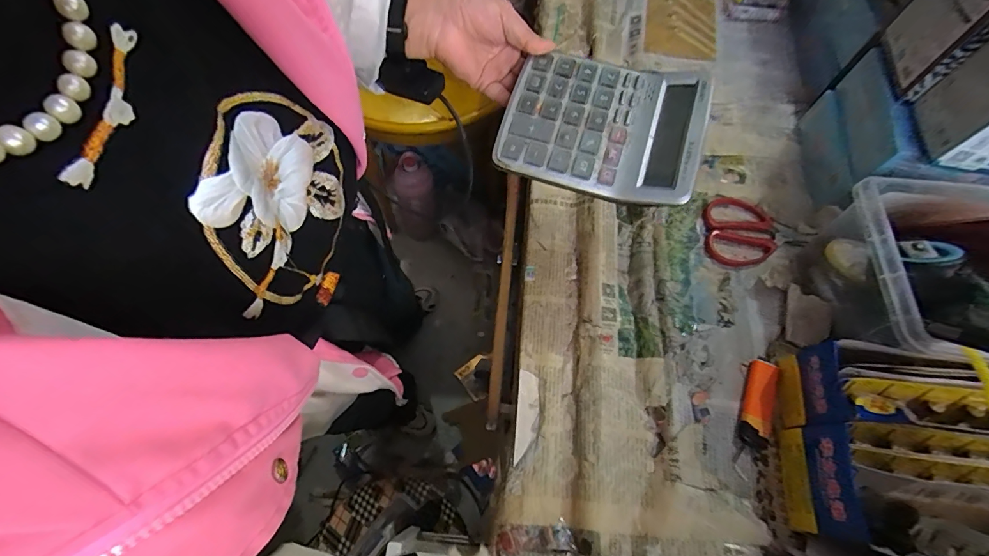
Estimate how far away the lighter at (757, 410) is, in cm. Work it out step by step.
Endpoints: (762, 359), (753, 448)
Actual size ≈ 8.5 cm
Size in pixels = √((762 − 753)² + (448 − 359)²) = 89 px
Focal length ≈ 420 px
Distance = focal length × actual size / size in pixels = 420 × 8.5 / 89 = 40.1 cm
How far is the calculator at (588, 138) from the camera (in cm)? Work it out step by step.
Endpoints: (502, 116), (703, 143)
Actual size ≈ 17.7 cm
Size in pixels = √((703 − 502)² + (143 − 116)²) = 203 px
Distance = focal length × actual size / size in pixels = 420 × 17.7 / 203 = 36.6 cm
